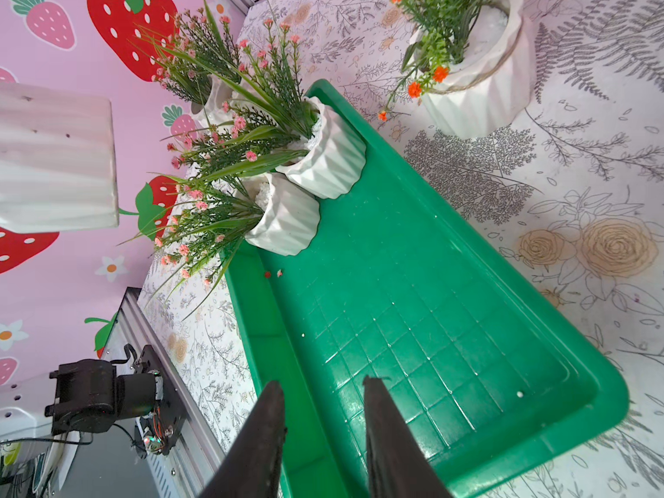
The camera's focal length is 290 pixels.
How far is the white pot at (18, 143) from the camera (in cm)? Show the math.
True size ≈ 8.4 cm
Edges: (20, 84), (20, 232)
Size in the image = 232 − 84 = 148 px
Distance = focal length × true size / size in the image = 290 × 8.4 / 148 = 16.5 cm
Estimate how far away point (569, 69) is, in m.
0.245
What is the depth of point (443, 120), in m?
0.271
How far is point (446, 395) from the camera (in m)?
0.240
